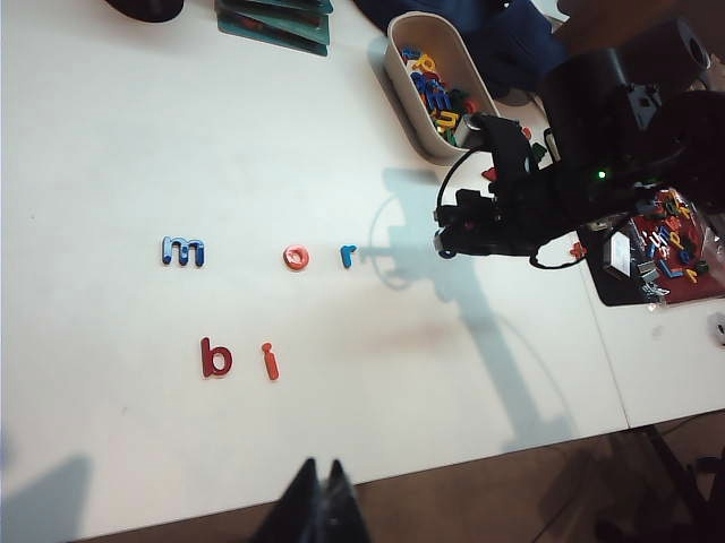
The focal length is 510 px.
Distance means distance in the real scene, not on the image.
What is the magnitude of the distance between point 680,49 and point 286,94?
1.892 feet

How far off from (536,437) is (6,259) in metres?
0.521

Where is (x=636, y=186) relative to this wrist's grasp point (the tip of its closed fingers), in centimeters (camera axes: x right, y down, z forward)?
(18.4, -9.5, 24.7)

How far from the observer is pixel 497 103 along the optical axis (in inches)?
29.73

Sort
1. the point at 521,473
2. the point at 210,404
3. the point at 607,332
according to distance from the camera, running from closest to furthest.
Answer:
1. the point at 210,404
2. the point at 607,332
3. the point at 521,473

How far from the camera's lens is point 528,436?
21.99 inches

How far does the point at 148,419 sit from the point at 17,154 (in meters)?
0.236

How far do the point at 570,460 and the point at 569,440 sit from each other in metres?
1.121

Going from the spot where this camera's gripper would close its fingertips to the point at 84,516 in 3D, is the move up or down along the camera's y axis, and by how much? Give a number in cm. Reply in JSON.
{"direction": "down", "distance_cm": 12.7}

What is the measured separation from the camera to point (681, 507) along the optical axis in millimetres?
1728

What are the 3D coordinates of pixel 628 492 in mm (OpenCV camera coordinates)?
(811, 698, 1639)

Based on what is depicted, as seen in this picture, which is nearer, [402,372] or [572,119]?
[572,119]

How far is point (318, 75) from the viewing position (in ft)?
1.974

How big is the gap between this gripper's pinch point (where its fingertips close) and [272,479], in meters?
0.353

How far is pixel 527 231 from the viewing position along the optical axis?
1.389ft

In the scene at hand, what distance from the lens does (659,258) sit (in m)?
0.787

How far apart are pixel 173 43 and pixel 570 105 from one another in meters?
0.389

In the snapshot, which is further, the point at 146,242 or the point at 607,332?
the point at 607,332

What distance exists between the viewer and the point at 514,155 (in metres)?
0.445

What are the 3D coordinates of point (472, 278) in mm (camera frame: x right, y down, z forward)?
(119, 7, 605)

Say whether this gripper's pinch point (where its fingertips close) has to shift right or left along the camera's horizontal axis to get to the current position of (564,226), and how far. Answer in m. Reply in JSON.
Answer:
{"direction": "right", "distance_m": 0.159}

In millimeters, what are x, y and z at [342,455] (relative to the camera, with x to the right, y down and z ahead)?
(-26, 160, 451)

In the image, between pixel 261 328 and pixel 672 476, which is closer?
pixel 261 328

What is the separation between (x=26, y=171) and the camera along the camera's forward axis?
41.0 cm

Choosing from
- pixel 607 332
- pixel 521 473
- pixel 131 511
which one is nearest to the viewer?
pixel 131 511

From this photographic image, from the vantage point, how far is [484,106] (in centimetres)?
65.9

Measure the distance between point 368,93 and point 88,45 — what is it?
0.301 meters
